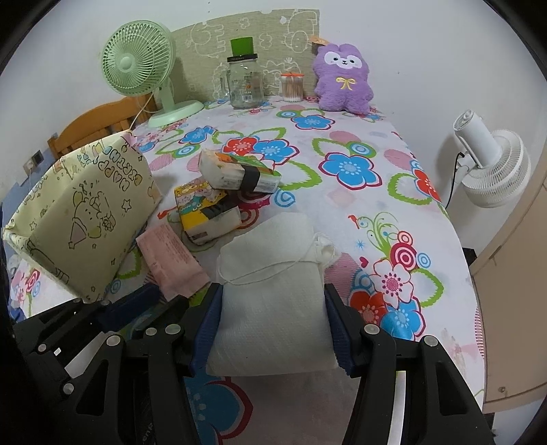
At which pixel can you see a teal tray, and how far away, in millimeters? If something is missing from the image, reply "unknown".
unknown

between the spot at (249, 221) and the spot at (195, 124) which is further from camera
the spot at (195, 124)

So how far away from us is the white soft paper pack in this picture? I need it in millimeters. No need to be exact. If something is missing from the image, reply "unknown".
~113 mm

